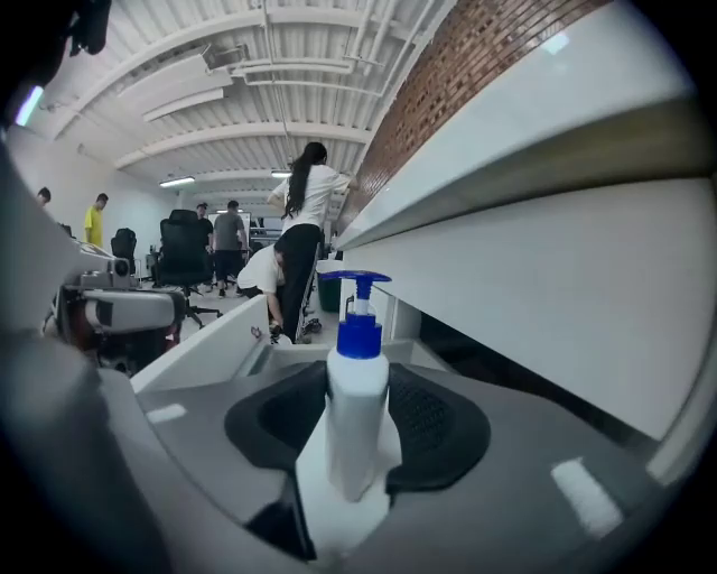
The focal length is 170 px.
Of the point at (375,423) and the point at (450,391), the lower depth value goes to the point at (450,391).
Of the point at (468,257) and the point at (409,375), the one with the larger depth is the point at (468,257).
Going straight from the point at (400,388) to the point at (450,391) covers 2.9 centimetres.
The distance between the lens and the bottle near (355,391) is 8.3 centimetres.
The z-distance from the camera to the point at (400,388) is 8.0 centimetres.
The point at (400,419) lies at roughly 7.8 centimetres from the camera.
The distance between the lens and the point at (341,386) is 8.5 centimetres.
